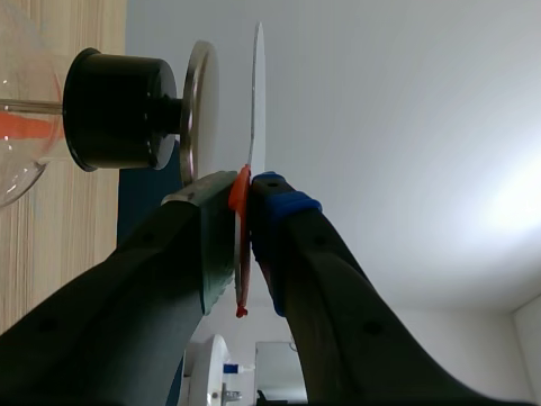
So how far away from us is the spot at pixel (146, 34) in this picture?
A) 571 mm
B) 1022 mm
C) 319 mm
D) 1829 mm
B)
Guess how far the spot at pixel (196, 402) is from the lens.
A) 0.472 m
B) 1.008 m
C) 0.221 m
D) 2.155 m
D)
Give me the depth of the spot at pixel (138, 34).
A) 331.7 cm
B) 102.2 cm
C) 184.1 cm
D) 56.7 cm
B)
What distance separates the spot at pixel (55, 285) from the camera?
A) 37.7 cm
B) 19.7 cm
A)
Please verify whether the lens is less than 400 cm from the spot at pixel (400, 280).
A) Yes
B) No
A)
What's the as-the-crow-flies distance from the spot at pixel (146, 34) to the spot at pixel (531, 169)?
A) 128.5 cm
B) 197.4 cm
A)
